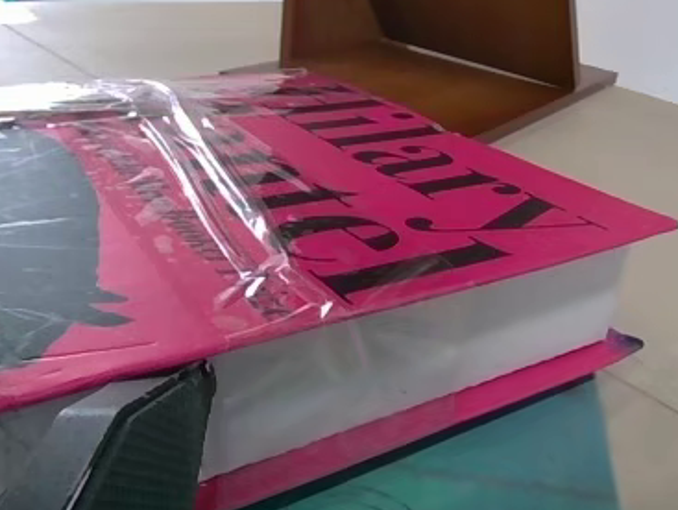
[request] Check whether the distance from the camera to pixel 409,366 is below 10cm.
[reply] nope
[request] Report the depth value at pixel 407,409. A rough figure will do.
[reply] roughly 14cm
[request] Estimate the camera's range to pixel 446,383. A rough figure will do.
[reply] roughly 14cm
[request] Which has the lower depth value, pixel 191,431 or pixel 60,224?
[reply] pixel 191,431
